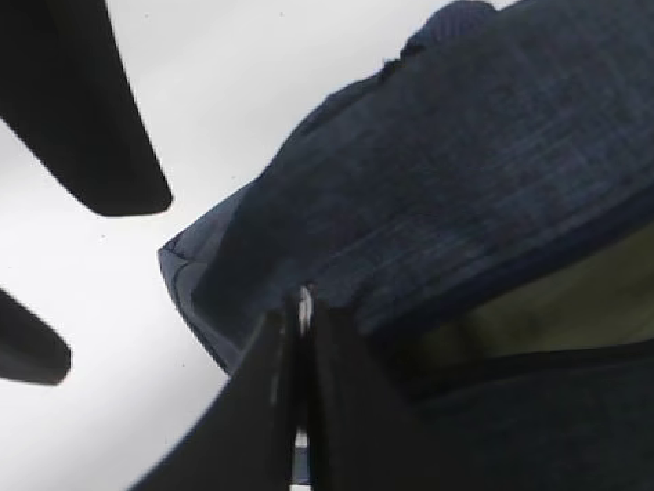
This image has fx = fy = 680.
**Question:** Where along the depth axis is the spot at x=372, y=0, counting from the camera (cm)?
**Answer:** 46.4 centimetres

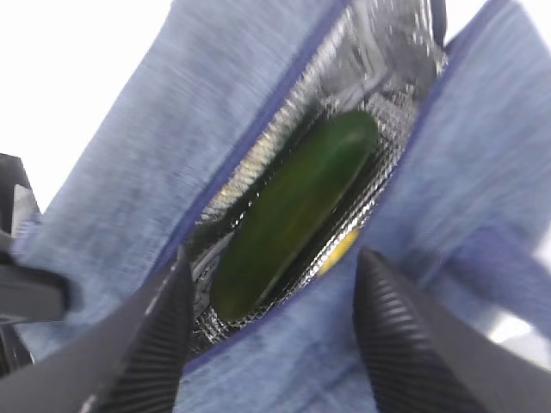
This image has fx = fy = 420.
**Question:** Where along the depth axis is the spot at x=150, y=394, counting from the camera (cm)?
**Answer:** 8.3 centimetres

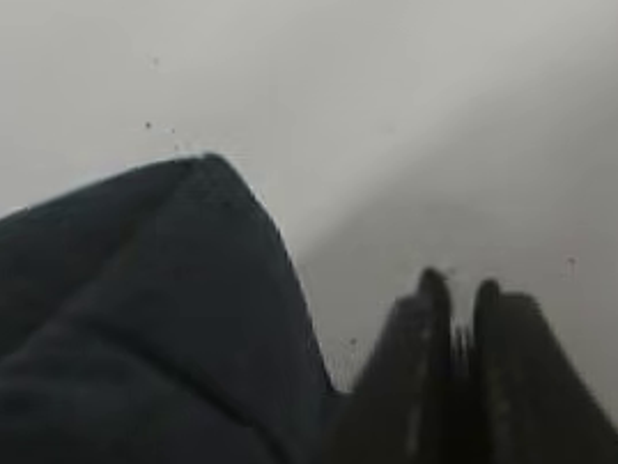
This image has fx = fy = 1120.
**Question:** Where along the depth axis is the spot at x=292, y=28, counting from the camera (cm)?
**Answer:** 36.4 centimetres

